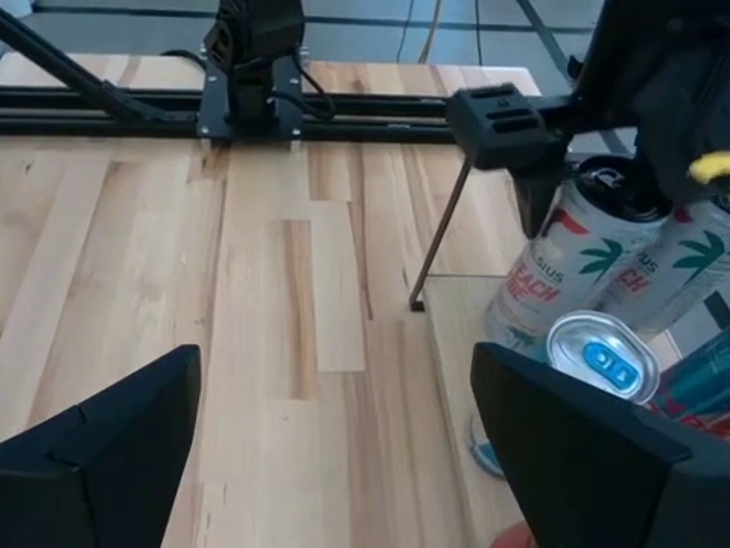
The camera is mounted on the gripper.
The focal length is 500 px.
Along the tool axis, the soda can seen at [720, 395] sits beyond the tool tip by 5 in.
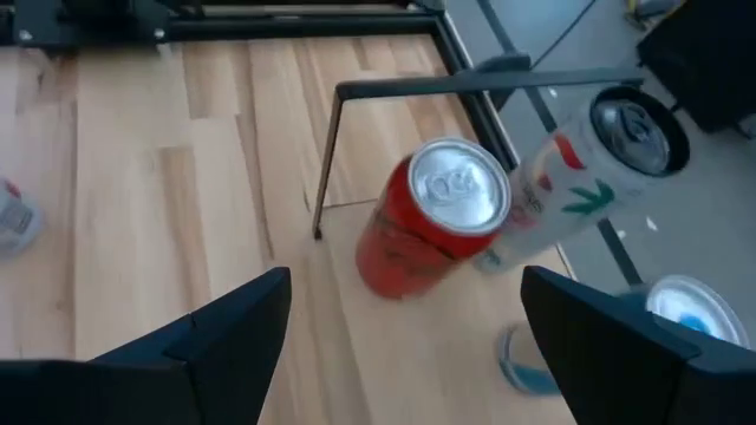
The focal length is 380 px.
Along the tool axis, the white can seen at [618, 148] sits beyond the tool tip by 3 in.
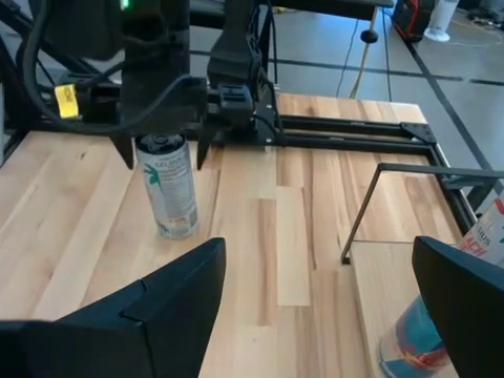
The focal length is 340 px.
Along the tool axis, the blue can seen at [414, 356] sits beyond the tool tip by 5 in.
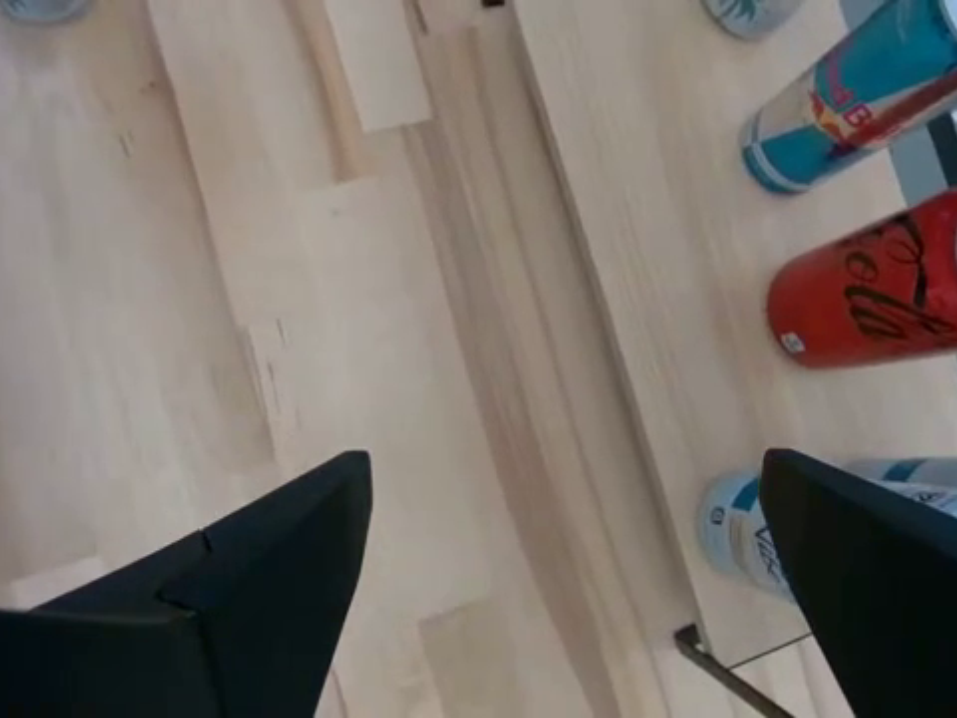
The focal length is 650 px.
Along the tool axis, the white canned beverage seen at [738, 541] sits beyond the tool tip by 6 in.
